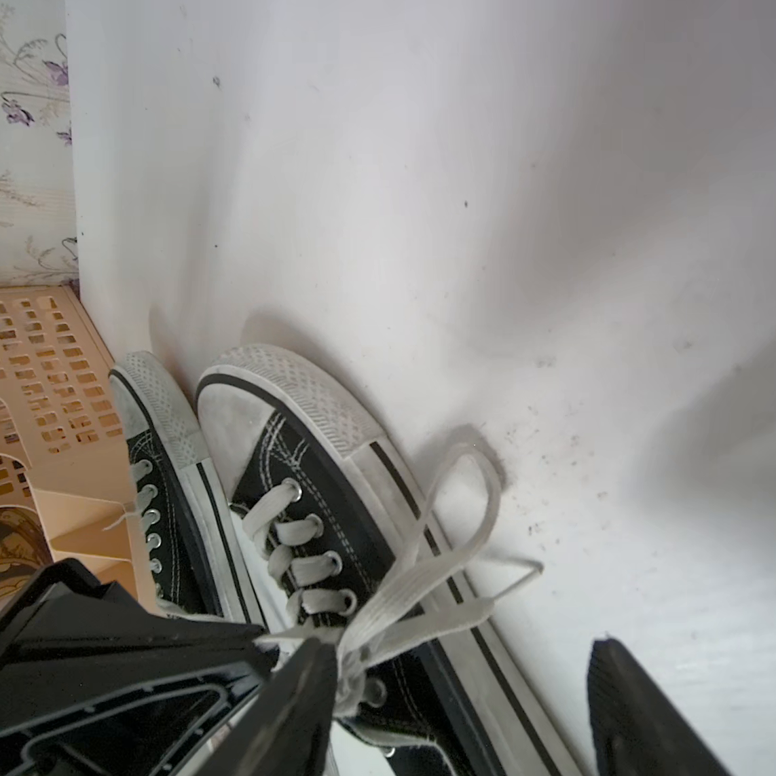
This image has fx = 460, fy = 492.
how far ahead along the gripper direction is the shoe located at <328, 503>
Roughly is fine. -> Approx. 8 centimetres.
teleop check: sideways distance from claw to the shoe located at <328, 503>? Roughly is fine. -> Roughly 5 centimetres left.
